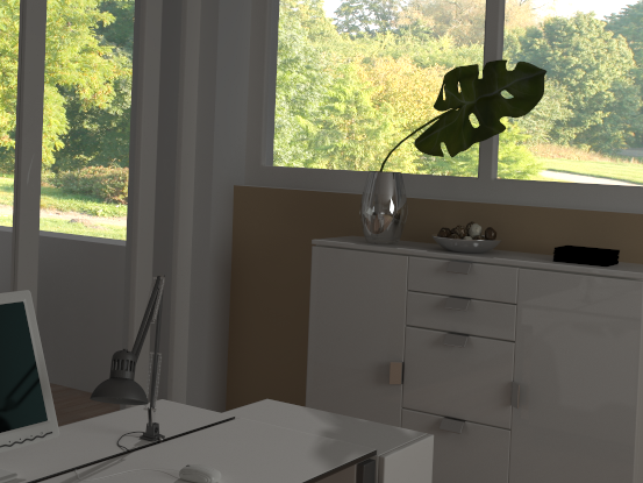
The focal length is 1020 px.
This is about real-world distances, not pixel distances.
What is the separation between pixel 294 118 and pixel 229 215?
63 cm

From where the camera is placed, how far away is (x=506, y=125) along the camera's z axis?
476cm

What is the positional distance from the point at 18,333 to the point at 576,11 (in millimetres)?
3004

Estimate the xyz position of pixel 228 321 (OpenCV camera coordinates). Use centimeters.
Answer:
(-51, 43, 556)

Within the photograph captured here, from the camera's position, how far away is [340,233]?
5.15 meters

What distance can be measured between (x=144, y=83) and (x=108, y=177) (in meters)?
0.51

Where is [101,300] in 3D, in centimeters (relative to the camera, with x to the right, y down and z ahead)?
(-105, 28, 486)

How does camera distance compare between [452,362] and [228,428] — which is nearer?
[228,428]

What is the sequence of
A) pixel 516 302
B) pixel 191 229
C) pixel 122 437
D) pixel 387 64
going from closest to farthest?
pixel 122 437 < pixel 516 302 < pixel 387 64 < pixel 191 229

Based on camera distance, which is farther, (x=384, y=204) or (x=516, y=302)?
(x=384, y=204)

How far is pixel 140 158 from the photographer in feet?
16.3

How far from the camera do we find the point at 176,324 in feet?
17.7

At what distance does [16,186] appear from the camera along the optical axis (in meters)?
4.36

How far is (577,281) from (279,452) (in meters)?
1.76

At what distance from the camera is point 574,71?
457cm

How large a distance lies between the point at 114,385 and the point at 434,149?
8.22ft

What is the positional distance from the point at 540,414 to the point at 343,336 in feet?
3.15

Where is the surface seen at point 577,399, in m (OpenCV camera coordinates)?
(1.01, 0.62, 4.15)

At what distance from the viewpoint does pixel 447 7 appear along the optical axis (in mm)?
4883

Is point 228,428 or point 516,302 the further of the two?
point 516,302

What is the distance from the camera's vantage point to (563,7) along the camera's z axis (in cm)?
458

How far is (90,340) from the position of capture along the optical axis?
190 inches

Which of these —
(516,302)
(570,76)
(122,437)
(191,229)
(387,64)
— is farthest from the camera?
(191,229)
